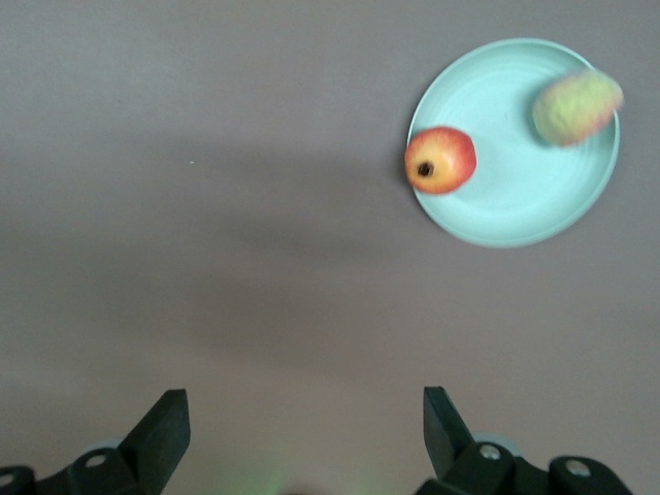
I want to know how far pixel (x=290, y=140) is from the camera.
50.4 centimeters.
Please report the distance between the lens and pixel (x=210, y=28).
48.3 centimeters.
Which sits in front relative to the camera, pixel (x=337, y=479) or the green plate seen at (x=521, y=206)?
The green plate seen at (x=521, y=206).
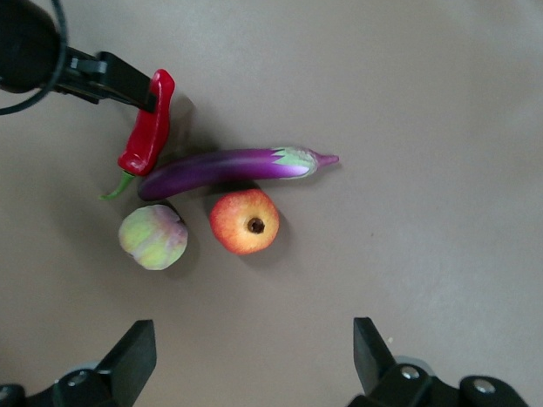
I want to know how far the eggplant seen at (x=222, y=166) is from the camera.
39.4 centimeters.
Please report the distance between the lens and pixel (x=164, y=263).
38.8 centimeters.
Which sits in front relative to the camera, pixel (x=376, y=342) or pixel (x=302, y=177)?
Pixel (x=376, y=342).
